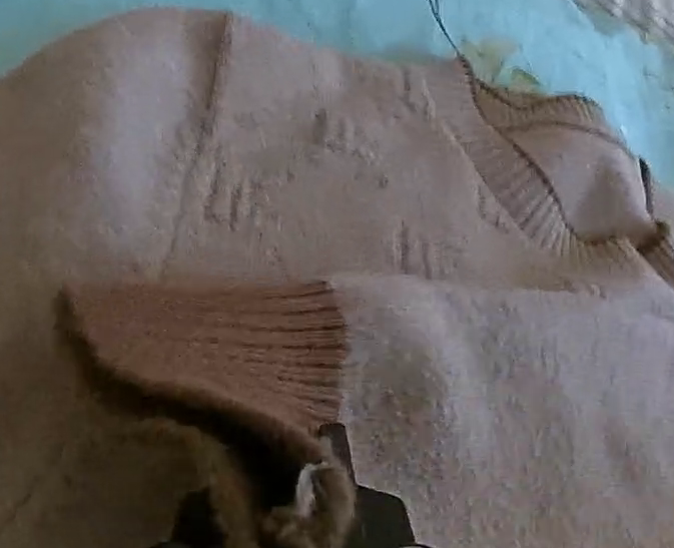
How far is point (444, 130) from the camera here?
0.242 meters

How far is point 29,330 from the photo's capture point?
12.1cm

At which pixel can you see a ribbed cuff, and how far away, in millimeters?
[225,341], 133 millimeters

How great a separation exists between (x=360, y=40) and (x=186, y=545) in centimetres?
23.8

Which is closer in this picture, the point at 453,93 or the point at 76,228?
the point at 76,228

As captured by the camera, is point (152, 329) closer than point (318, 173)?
Yes

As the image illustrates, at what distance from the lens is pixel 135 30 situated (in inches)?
6.87

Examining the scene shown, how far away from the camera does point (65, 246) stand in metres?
0.133

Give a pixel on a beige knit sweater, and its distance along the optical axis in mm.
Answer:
(325, 170), 197 mm

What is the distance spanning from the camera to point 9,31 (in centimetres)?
19.5

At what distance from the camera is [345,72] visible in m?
0.227

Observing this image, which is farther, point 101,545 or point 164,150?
point 164,150

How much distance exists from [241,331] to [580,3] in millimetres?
433

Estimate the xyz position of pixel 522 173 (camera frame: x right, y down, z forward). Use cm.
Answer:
(7.8, -4.2, 25.0)

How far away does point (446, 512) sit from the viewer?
0.455 feet

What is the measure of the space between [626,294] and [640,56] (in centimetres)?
29.3

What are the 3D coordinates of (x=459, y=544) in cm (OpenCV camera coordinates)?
(3.0, 6.4, 13.6)

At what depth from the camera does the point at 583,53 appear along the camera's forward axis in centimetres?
37.6

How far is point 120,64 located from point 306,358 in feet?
0.331
